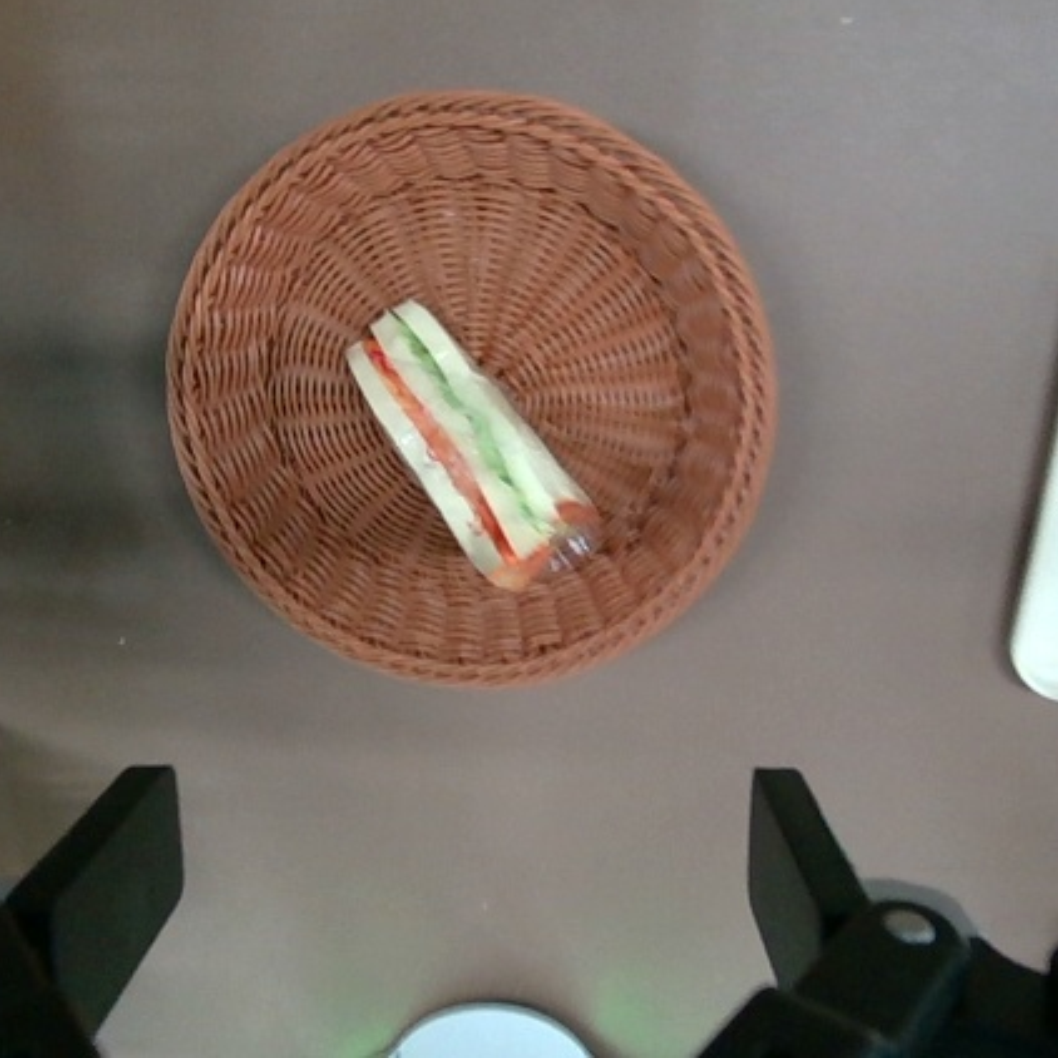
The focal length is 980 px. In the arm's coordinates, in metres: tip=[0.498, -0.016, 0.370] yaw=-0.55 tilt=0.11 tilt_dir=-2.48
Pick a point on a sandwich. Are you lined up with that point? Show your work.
Sandwich: at (472, 447)
Spot straight below the gripper: (544, 390)
Gap right in the picture ~ -0.029 m
Gap up in the picture ~ -0.012 m
Picture right, in the arm's axes = (cos(yaw), sin(yaw)) = (cos(-0.55), sin(-0.55)) = (0.853, -0.523)
Picture up, in the arm's axes = (-sin(yaw), cos(yaw)) = (0.523, 0.853)
Move = gap right * picture right + gap up * picture up = -0.029 * (0.853, -0.523) + (-0.012) * (0.523, 0.853) = (-0.031, 0.005) m
New position = tip + move = (0.498, -0.016) + (-0.031, 0.005) = (0.467, -0.011) m
Length of the move = sqrt((-0.031)**2 + 0.005**2) = 0.031 m
Lined up (within 0.02 m)? 0.031 >= 0.02, so no
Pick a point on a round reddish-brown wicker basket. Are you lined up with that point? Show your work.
Round reddish-brown wicker basket: at (277, 231)
Spot straight below the gripper: (544, 390)
Gap right in the picture ~ -0.126 m
Gap up in the picture ~ 0.081 m
Picture right, in the arm's axes = (cos(yaw), sin(yaw)) = (cos(-0.55), sin(-0.55)) = (0.853, -0.523)
Picture up, in the arm's axes = (-sin(yaw), cos(yaw)) = (0.523, 0.853)
Move = gap right * picture right + gap up * picture up = -0.126 * (0.853, -0.523) + 0.081 * (0.523, 0.853) = (-0.065, 0.135) m
New position = tip + move = (0.498, -0.016) + (-0.065, 0.135) = (0.433, 0.119) m
Length of the move = sqrt((-0.065)**2 + 0.135**2) = 0.150 m
Lined up (within 0.02 m)? 0.150 >= 0.02, so no
